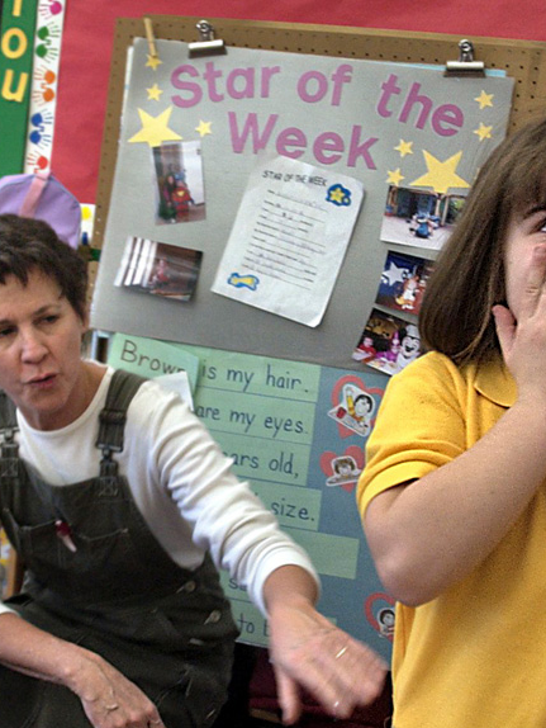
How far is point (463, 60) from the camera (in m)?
2.410
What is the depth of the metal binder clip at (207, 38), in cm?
257.4
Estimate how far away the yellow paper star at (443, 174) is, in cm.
244.9
